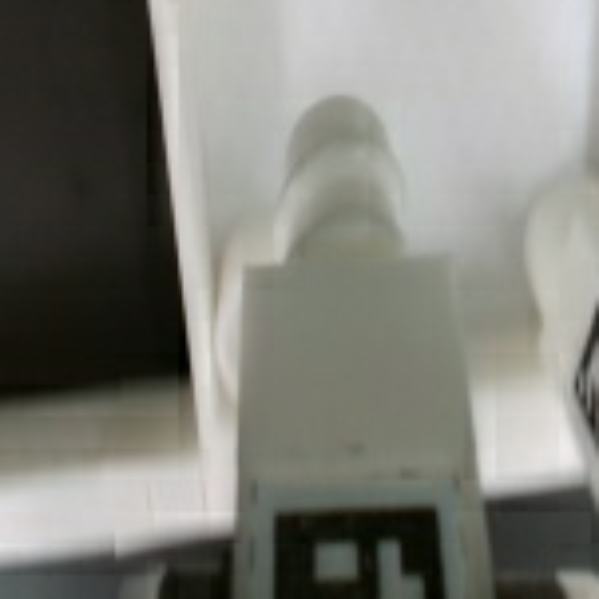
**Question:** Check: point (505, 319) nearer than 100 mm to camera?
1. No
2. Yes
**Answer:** 1

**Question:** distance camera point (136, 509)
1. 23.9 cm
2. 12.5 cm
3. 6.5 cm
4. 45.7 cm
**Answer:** 1

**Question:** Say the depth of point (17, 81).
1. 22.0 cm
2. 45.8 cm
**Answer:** 1

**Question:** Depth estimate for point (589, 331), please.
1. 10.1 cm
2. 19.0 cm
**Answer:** 2

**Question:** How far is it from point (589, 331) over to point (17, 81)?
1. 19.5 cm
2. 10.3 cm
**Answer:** 1

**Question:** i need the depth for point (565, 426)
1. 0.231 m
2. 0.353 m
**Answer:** 1

